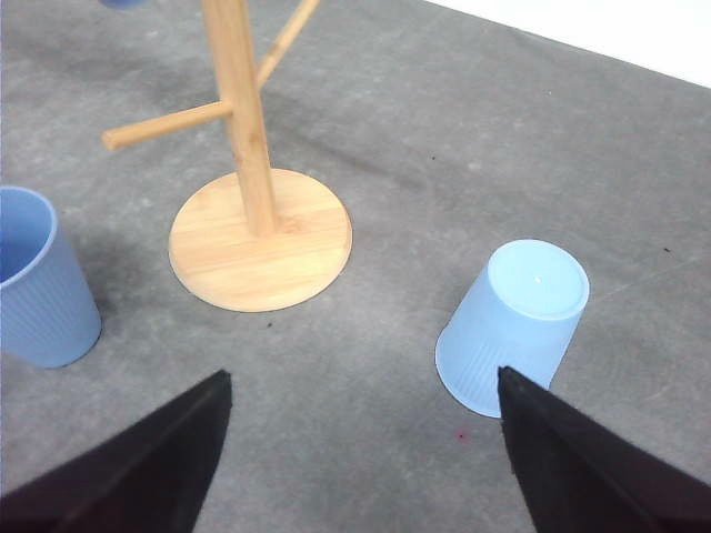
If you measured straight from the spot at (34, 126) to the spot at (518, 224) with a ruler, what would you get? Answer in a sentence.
The distance separating the spot at (34, 126) and the spot at (518, 224) is roughly 18.9 in.
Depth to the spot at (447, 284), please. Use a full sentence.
The distance from the camera to the spot at (447, 284) comes out to 16.2 in.
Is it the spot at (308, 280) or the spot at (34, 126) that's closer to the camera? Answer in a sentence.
When the spot at (308, 280) and the spot at (34, 126) are compared by distance to the camera, the closer is the spot at (308, 280).
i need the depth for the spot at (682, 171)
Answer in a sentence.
In this image, the depth of the spot at (682, 171) is roughly 20.1 in.
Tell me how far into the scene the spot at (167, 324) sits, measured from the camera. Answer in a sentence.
By my estimate, the spot at (167, 324) is 14.8 in from the camera.
